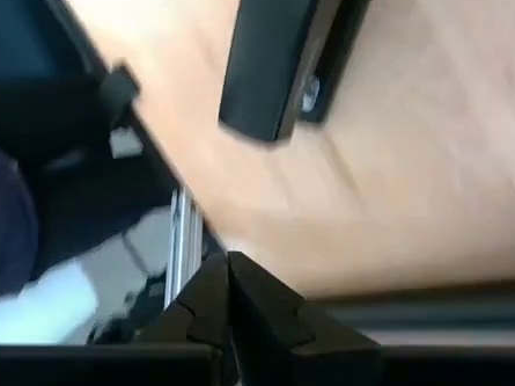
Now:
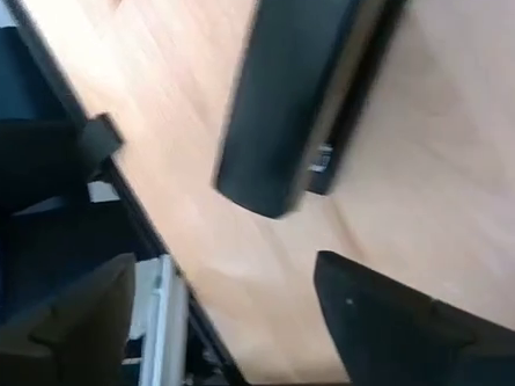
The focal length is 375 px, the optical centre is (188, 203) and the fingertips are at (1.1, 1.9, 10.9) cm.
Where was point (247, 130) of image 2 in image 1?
[243, 66]
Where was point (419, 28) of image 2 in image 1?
out of view
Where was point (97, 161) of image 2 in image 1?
[116, 107]
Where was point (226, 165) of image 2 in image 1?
[227, 99]
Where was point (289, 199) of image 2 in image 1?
[285, 126]
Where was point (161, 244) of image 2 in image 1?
[178, 179]
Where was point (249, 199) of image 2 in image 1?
[249, 127]
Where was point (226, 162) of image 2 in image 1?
[227, 97]
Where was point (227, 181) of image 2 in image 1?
[229, 113]
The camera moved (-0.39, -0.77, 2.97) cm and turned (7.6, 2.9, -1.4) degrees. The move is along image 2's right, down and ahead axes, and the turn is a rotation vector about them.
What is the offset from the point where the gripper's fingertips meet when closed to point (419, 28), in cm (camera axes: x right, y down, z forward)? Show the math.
Same point in image 1: out of view, so can't triangulate
Depth ~ 13.2 cm
Right of the camera ~ 8.3 cm
Down from the camera ~ -6.2 cm
From the fingertips = (right, down, depth) - fingertips = (8.3, -6.2, 13.2) - (1.1, 1.9, 10.9) = (7.2, -8.1, 2.3) cm
Between the fingers? no
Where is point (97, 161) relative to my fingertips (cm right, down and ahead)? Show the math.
Same point in image 1: (116, 107)
Lens distortion: small
Without the rotation = (116, 107) rotated by (-7.6, -2.9, 1.4) degrees = (100, 156)
Shift in y = 156 - 161 = -5 px, too small to triangulate
Depth ~ 26.6 cm
Right of the camera = (x - centre x) * depth / focal length = (97 - 188) * 26.6 / 375 = -6.5 cm
Down from the camera = (y - centre y) * depth / focal length = (161 - 203) * 26.6 / 375 = -3.0 cm
From the fingertips = (right, down, depth) - fingertips = (-6.5, -3.0, 26.6) - (1.1, 1.9, 10.9) = (-7.6, -4.9, 15.7) cm
Between the fingers? no
